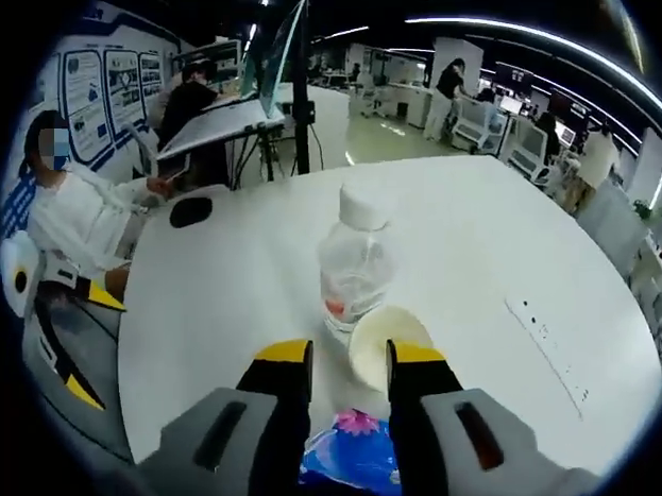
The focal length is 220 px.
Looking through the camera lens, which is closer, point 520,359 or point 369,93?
point 520,359

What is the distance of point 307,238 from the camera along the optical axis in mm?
355

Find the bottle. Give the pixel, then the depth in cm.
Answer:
[357,268], 15.0 cm

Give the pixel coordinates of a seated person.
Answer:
(79,221)

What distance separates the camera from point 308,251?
0.337 m

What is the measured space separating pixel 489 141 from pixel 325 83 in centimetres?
338.6

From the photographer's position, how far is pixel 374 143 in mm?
2668

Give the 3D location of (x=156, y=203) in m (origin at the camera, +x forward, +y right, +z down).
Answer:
(0.786, -0.807, -0.194)

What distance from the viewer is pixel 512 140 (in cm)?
164.2

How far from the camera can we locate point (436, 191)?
1.525 ft

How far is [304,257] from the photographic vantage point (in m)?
0.328

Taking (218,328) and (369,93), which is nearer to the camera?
(218,328)

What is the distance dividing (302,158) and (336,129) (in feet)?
4.650

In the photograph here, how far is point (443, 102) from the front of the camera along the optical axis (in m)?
2.423

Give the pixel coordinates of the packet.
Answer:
(350, 454)

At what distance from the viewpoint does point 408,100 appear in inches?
133.74

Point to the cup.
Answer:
(384,342)

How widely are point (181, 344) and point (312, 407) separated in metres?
0.180

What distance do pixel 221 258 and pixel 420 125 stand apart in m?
4.041

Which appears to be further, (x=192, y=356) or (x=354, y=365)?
(x=192, y=356)

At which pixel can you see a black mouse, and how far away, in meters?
(190, 211), 0.382 meters

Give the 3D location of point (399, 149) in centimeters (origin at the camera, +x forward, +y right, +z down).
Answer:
(257.9, 85.9, -126.6)
